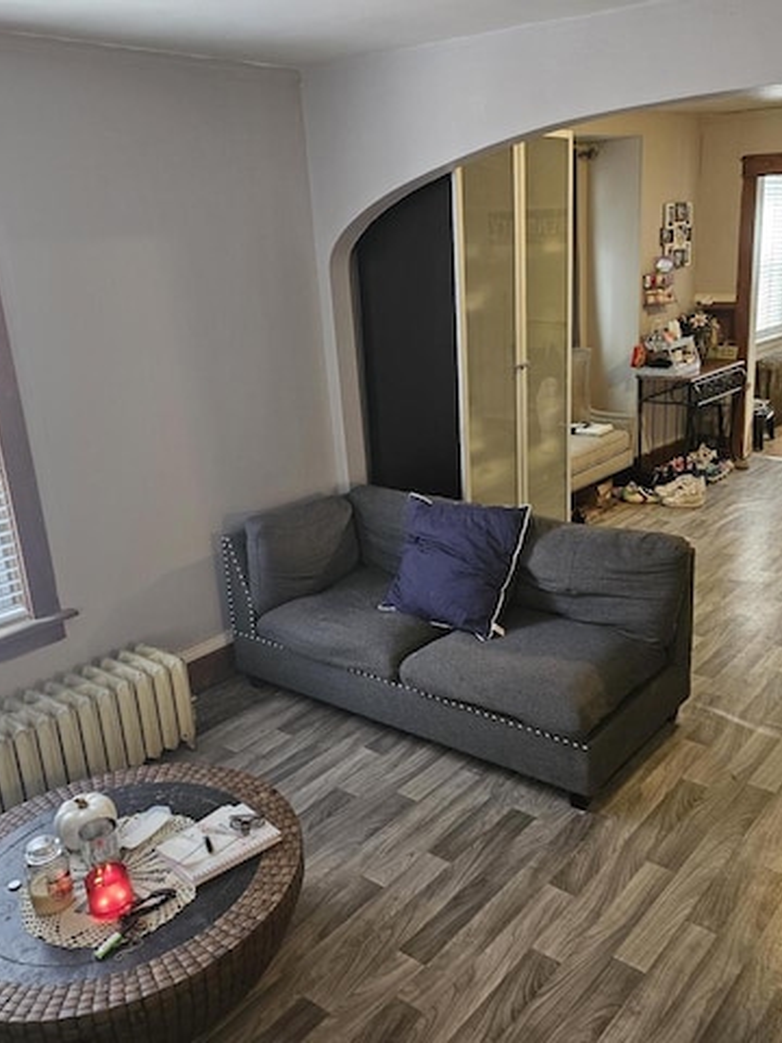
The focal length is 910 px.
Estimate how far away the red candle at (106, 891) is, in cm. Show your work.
Opposite edges: (109, 861), (109, 921)
Physical size ~ 13.4 cm
Size in pixels = 921 - 861 = 60 px
Depth = focal length * physical size / size in pixels = 910 * 13.4 / 60 = 203.2 cm
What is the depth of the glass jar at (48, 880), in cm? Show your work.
Opposite edges: (41, 834), (54, 914)
Physical size ~ 18.4 cm
Size in pixels = sqrt((54 - 41)**2 + (914 - 834)**2) = 81 px
Depth = focal length * physical size / size in pixels = 910 * 18.4 / 81 = 206.7 cm
